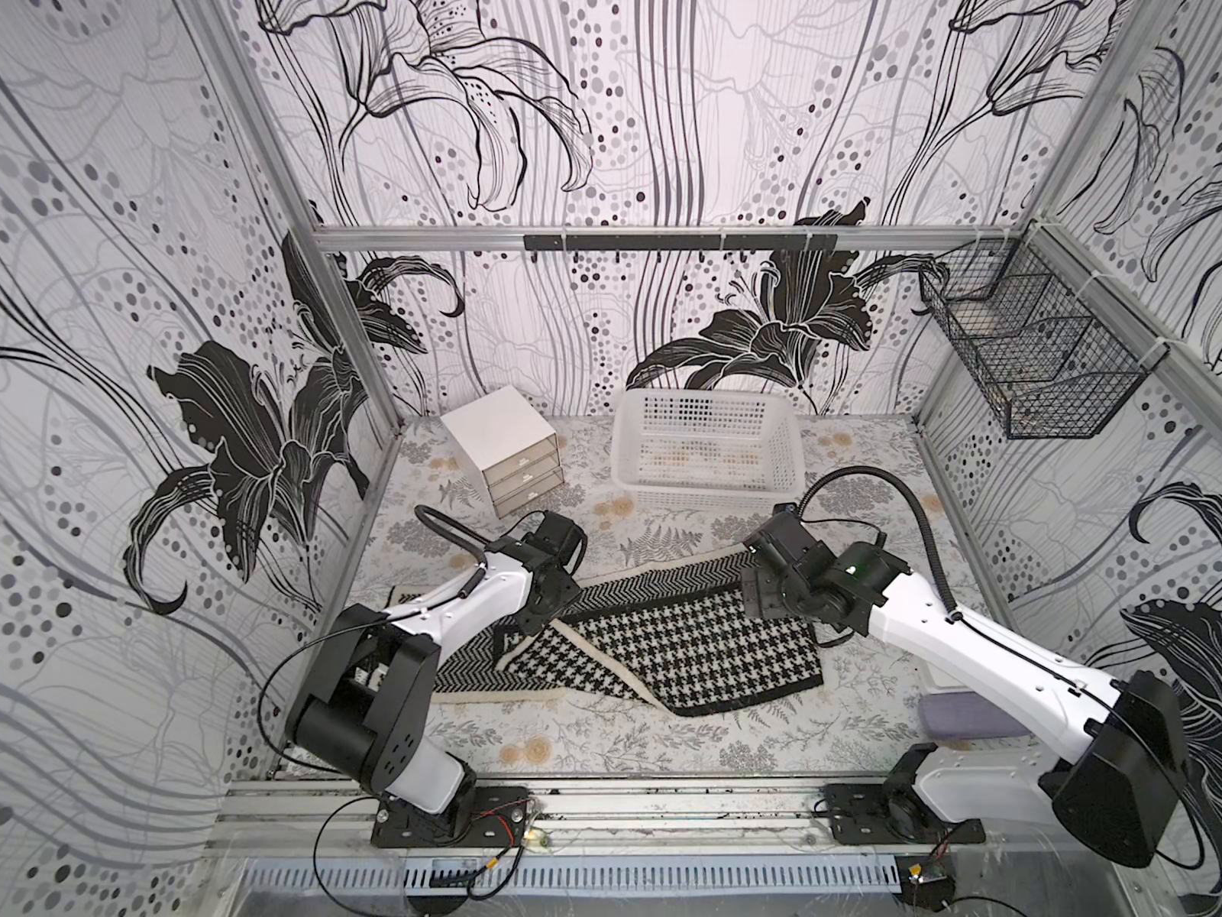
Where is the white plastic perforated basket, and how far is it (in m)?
(675, 449), 1.168 m
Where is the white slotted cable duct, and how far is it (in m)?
(845, 873), 0.712 m
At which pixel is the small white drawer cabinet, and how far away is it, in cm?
(515, 455), 99.8 cm
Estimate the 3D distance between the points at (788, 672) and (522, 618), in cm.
41.5
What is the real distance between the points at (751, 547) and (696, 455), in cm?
53.6
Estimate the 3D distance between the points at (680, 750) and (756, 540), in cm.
37.8
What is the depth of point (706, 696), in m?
0.853
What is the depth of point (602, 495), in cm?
111.0
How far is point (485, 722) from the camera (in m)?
0.837
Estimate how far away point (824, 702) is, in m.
0.850
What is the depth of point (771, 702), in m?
0.845
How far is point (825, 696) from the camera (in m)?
0.854
